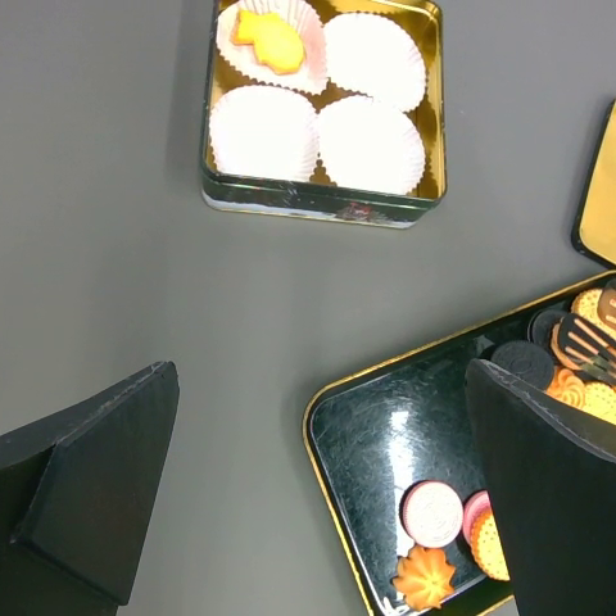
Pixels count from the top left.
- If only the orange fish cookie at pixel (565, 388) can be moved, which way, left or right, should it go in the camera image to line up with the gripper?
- left
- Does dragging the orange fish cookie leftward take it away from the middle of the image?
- no
